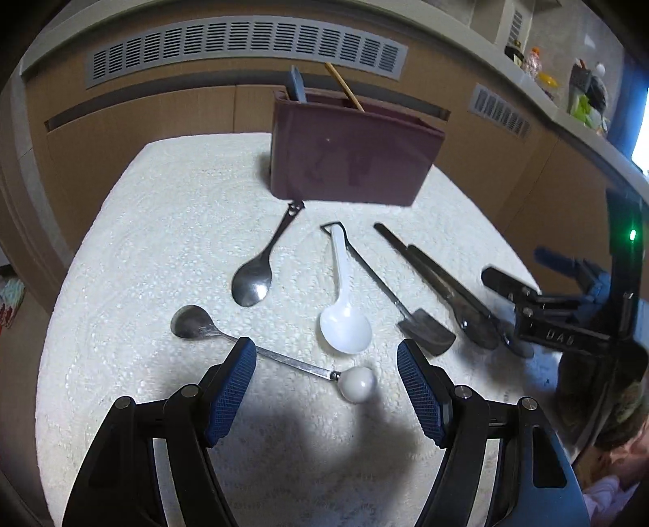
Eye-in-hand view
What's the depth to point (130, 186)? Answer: 8.9 in.
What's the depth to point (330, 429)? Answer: 4.7 in.
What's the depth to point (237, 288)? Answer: 6.6 in.
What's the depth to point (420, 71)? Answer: 13.4 in.
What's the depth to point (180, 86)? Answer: 11.0 in.
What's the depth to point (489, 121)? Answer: 17.2 in.
